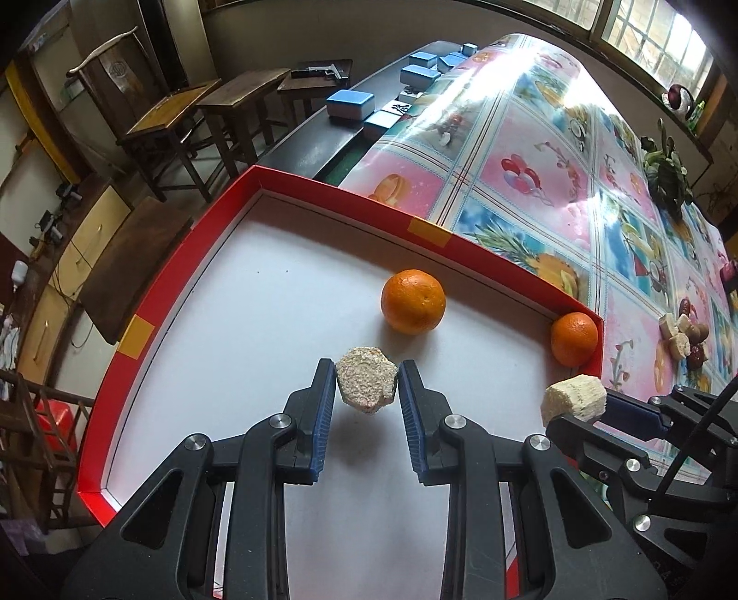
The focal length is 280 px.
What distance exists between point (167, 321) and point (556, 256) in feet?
0.942

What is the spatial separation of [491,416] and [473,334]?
4.9cm

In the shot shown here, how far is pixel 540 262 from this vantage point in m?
0.190

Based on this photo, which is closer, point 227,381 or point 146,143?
point 227,381

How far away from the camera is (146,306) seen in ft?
0.418

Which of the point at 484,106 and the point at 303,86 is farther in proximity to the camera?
the point at 303,86

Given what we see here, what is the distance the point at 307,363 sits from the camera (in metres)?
0.147

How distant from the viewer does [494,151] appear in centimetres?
20.9

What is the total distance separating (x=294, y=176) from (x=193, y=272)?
0.088 m

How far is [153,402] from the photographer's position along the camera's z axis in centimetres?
13.0

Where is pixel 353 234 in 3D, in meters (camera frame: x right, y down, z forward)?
(-0.008, -0.043, 0.180)

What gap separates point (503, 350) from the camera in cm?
15.6

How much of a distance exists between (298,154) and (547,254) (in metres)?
0.227

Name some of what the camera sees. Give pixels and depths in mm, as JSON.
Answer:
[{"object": "red tray", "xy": [152, 296], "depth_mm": 131}, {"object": "grainy chunk", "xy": [367, 386], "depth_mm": 110}]

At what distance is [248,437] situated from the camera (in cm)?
7.0

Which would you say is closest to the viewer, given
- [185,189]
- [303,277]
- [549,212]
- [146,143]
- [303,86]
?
[303,277]

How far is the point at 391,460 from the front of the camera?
0.422 ft

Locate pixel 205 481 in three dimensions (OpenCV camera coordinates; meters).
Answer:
(-0.042, 0.047, 0.054)
